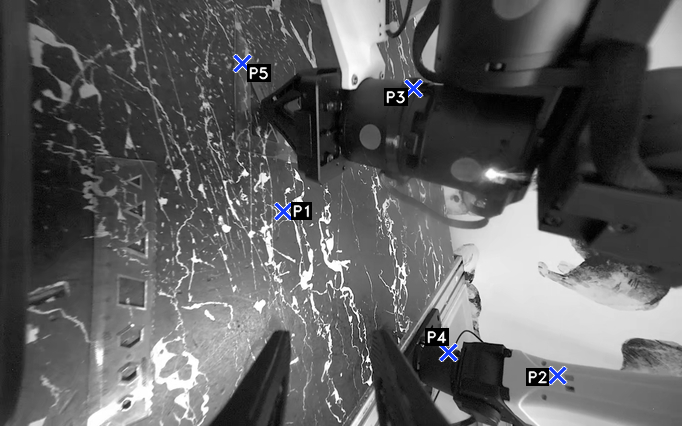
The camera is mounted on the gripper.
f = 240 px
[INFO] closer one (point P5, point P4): point P5
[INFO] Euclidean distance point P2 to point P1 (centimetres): 37.1
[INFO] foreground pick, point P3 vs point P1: point P3
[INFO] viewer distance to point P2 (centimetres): 28.4
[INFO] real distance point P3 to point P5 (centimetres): 16.6
